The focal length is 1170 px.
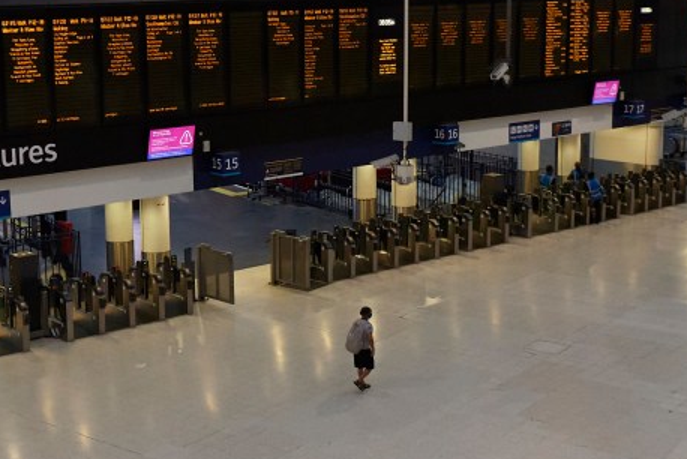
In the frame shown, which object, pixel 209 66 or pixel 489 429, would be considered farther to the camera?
pixel 209 66

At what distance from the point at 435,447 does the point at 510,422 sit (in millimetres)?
1106

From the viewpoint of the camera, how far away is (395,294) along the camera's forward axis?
17752 mm

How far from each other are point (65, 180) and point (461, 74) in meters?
8.01

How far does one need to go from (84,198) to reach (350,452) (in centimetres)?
582

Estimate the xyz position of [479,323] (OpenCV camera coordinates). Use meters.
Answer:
(1.81, 1.27, 16.06)

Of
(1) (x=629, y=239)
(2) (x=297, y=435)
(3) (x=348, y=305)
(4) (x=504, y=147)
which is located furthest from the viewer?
(4) (x=504, y=147)

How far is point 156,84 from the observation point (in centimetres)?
1576

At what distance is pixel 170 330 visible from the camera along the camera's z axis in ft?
51.7

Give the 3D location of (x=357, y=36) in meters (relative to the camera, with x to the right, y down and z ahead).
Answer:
(0.20, -2.99, 18.36)

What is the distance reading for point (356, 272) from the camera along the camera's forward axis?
1901cm

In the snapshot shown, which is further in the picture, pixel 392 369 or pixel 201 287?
pixel 201 287

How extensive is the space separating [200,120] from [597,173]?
567 inches

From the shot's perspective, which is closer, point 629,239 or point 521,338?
point 521,338

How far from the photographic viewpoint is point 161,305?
16267 mm

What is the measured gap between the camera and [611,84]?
23.6m

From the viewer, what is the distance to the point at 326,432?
11.8m

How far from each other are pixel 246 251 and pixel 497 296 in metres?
5.26

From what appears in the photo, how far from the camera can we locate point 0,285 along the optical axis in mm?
17544

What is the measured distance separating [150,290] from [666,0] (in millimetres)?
13346

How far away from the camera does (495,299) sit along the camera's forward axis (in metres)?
17.5

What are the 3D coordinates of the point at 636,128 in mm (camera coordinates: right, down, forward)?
(6370, -2206, 26656)

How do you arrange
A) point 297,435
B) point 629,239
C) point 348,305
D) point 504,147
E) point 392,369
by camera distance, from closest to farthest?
1. point 297,435
2. point 392,369
3. point 348,305
4. point 629,239
5. point 504,147
